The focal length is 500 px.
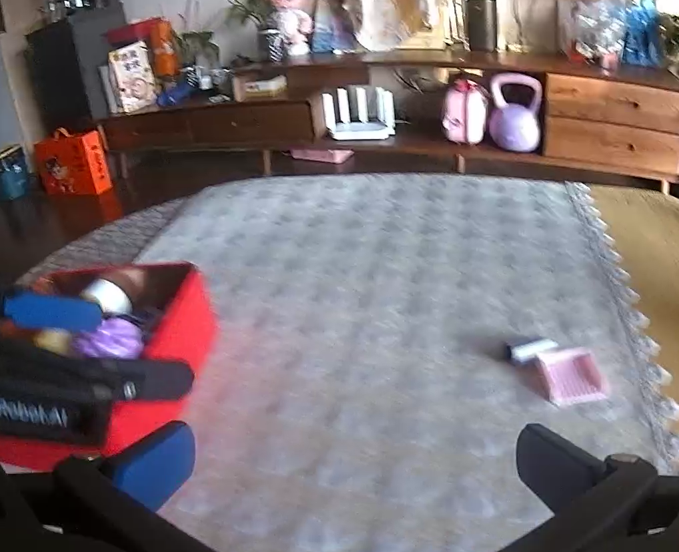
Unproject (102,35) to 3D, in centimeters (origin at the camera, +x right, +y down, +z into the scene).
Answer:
(-117.5, -120.8, 205.6)

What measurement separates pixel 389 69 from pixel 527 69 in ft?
1.99

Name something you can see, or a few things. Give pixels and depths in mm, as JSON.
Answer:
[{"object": "wooden sideboard", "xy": [615, 123], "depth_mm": 1389}, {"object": "dustpan", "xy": [572, 377], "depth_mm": 331}, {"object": "red box", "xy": [182, 324], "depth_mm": 363}, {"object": "purple kettlebell", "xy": [515, 117], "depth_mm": 1535}]

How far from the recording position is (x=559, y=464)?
3.94 inches

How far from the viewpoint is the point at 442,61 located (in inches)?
62.67

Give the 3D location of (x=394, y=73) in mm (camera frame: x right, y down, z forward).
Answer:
(215, -822, 1888)

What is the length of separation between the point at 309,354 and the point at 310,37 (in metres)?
1.86

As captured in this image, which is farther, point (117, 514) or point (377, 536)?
point (377, 536)

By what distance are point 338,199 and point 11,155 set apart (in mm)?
2677

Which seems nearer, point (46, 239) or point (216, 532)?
point (216, 532)

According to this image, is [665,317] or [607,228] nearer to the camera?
[665,317]

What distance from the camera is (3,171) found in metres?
2.36

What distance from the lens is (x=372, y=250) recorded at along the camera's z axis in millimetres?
512

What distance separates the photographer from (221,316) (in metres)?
0.45

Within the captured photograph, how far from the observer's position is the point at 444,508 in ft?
0.85

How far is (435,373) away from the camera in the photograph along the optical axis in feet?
1.17

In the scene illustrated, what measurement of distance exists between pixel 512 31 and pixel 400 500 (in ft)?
6.14

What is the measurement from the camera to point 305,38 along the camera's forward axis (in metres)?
1.92
